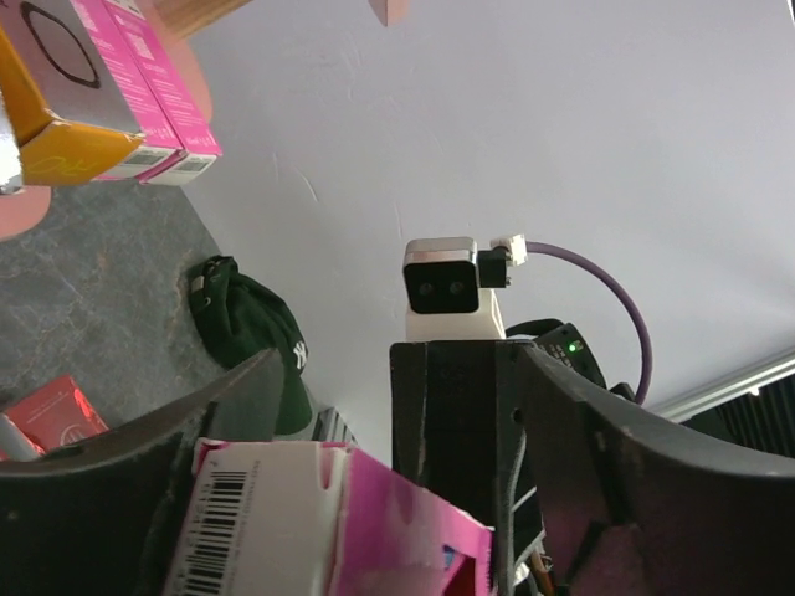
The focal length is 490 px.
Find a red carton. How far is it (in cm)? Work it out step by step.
Pixel: (56, 416)
Edges: (28, 438), (87, 400)
Size in the image = sqrt((87 - 28)**2 + (438 - 400)**2) = 70 px
Actual size ~ 4.6 cm
Depth = focal length * actual size / size in the image = 490 * 4.6 / 70 = 32.2 cm
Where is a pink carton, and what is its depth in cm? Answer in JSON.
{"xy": [200, 152], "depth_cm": 24.1}
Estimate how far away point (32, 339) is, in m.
0.37
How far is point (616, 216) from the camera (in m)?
0.80
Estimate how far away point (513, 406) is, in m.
0.24
